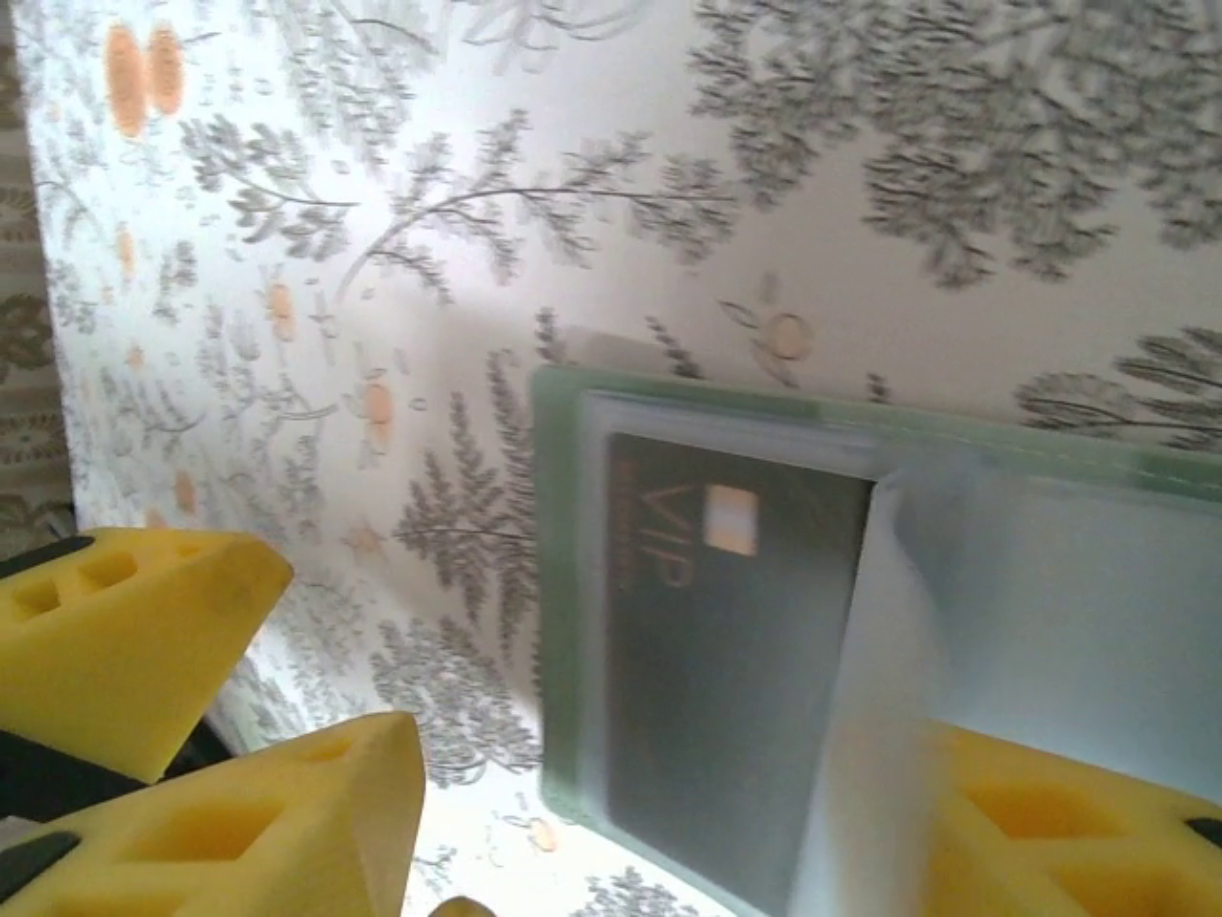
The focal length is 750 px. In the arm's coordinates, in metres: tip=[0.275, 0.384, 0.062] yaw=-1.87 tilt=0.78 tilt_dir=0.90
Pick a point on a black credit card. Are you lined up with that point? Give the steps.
Black credit card: pixel (732, 549)
Going straight down, the gripper lands at: (780, 644)
Offset right in the picture: about -0.009 m
Offset up in the picture: about 0.015 m
Picture right, in the arm's axes = (cos(yaw), sin(yaw)) = (cos(-1.87), sin(-1.87)) = (-0.295, -0.956)
Picture up, in the arm's axes = (-sin(yaw), cos(yaw)) = (0.956, -0.295)
Move = offset right * picture right + offset up * picture up = -0.009 * (-0.295, -0.956) + 0.015 * (0.956, -0.295) = (0.017, 0.004) m
Target = tip + move = (0.275, 0.384) + (0.017, 0.004) = (0.292, 0.388) m
Length of the move = sqrt(0.017^2 + 0.004^2) = 0.017 m
Lined up (within 0.02 m)? 0.017 < 0.02, so yes
